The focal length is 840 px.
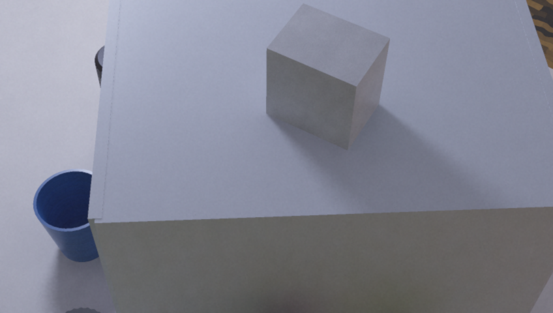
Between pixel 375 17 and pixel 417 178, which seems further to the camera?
pixel 375 17

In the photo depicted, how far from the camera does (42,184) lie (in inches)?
33.07

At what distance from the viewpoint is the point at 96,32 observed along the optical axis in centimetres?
108.0

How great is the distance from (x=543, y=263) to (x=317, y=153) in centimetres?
20.5

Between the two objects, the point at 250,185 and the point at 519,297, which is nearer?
the point at 250,185

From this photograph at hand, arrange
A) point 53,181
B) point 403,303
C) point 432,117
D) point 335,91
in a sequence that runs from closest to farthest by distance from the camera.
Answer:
point 335,91 < point 432,117 < point 403,303 < point 53,181

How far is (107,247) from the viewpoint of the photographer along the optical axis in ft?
2.01

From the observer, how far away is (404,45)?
2.276 ft

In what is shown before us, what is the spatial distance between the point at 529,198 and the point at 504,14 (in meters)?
0.19

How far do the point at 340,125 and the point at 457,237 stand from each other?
0.401ft

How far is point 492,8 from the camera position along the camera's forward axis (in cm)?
72.2

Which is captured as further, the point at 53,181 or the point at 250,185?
the point at 53,181

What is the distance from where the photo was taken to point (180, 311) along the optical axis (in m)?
0.70

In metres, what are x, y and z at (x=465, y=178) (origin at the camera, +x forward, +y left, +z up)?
(0.613, -0.138, -0.016)

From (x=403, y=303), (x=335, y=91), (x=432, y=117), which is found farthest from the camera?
(x=403, y=303)

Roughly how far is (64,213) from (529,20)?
50.1cm

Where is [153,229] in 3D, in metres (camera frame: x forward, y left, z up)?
(0.596, 0.087, -0.052)

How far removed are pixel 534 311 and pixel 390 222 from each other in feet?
1.06

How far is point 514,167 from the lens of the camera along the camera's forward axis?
2.035 ft

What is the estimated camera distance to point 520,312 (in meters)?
0.73

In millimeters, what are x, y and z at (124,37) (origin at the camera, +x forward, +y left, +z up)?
(695, 125, 98)

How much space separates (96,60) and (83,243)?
18.8cm

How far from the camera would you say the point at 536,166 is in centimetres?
62.1
